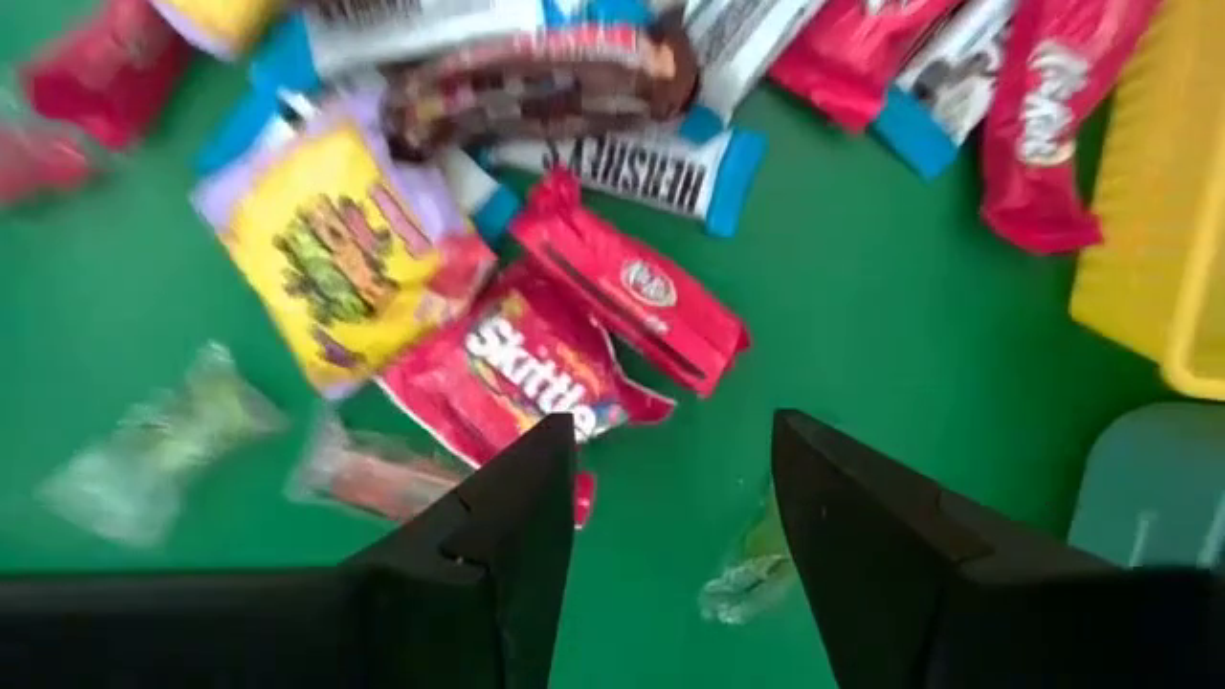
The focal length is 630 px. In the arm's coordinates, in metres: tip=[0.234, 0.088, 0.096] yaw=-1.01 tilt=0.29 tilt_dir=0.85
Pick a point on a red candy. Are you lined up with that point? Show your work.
Red candy: pixel (644, 297)
Where the gripper would land: (667, 380)
Error right in the image ~ -0.007 m
Error up in the image ~ 0.026 m
Image right, in the arm's axes = (cos(yaw), sin(yaw)) = (cos(-1.01), sin(-1.01)) = (0.532, -0.847)
Image up, in the arm's axes = (-sin(yaw), cos(yaw)) = (0.847, 0.532)
Move = error right * image right + error up * image up = -0.007 * (0.532, -0.847) + 0.026 * (0.847, 0.532) = (0.018, 0.020) m
Goal = tip + move = (0.234, 0.088) + (0.018, 0.020) = (0.252, 0.108) m
Length of the move = sqrt(0.018**2 + 0.020**2) = 0.027 m
Lined up (within 0.02 m)? 0.027 >= 0.02, so no
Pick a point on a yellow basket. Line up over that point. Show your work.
Yellow basket: pixel (1151, 276)
Where the gripper would land: (667, 380)
Error right in the image ~ 0.123 m
Error up in the image ~ 0.032 m
Image right, in the arm's axes = (cos(yaw), sin(yaw)) = (cos(-1.01), sin(-1.01)) = (0.532, -0.847)
Image up, in the arm's axes = (-sin(yaw), cos(yaw)) = (0.847, 0.532)
Move = error right * image right + error up * image up = 0.123 * (0.532, -0.847) + 0.032 * (0.847, 0.532) = (0.093, -0.087) m
Goal = tip + move = (0.234, 0.088) + (0.093, -0.087) = (0.327, 0.001) m
Length of the move = sqrt(0.093**2 + (-0.087)**2) = 0.127 m
Lined up to begin with (within 0.02 m)? 0.127 >= 0.02, so no
